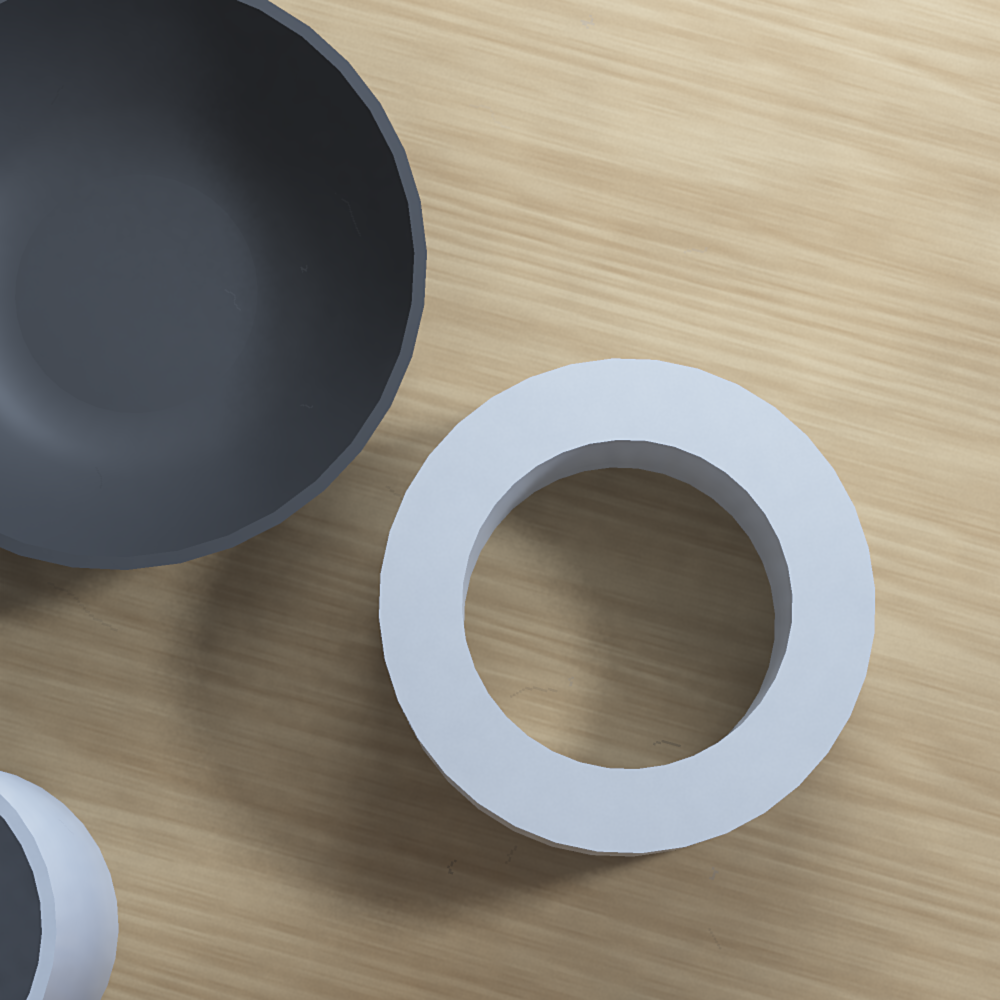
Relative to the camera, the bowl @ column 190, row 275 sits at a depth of 81.2 cm.
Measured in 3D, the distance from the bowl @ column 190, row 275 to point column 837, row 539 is 17.5 cm.
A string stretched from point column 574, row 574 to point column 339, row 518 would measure 5.9 cm.
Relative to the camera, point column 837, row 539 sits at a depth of 76.0 cm.
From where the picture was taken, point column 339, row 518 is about 80.9 cm away.
